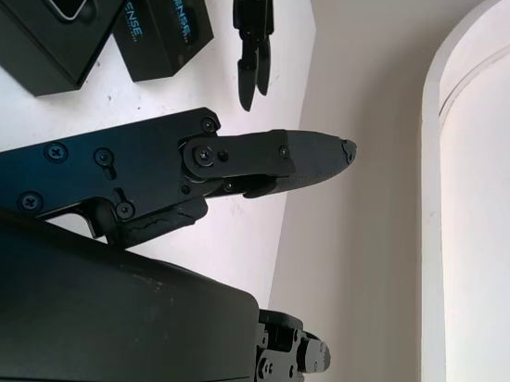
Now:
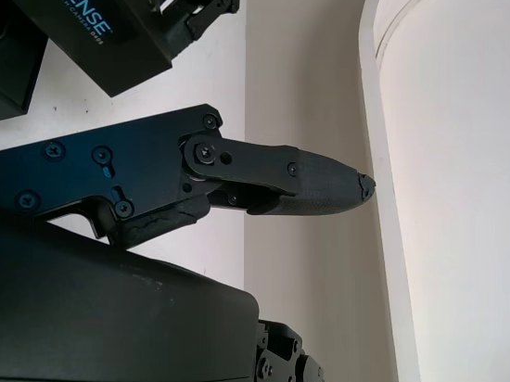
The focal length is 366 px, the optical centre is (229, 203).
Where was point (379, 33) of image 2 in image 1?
[446, 90]
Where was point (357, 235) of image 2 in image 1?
[393, 289]
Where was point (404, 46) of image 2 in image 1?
[472, 105]
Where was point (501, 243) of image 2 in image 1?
out of view
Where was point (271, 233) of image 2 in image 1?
[302, 270]
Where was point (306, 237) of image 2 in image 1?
[338, 282]
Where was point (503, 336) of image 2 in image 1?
out of view
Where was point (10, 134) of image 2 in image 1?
[65, 112]
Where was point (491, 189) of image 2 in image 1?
out of view
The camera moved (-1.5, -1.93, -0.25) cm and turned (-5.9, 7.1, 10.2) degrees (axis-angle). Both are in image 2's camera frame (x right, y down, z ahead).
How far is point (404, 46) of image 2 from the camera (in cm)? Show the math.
Same point in image 1: (472, 105)
Lens distortion: small
Without the rotation = (472, 105) rotated by (5.9, -7.1, -10.2) degrees = (396, 35)
Shift in y = 35 − 46 = -11 px
Pixels from centre = 35 − 203 = -168 px
Depth = (focal length × move down − pixels from centre × move ahead) / shift = (366 × (-1.93) − (-168) × (-0.25)) / (-11) = (-706.38 − 42) / (-11) = -748.38 / (-11) = 68.0 cm
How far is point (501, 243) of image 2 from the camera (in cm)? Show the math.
Same point in image 1: out of view, so can't triangulate
Depth by eye ≈ 56.9 cm
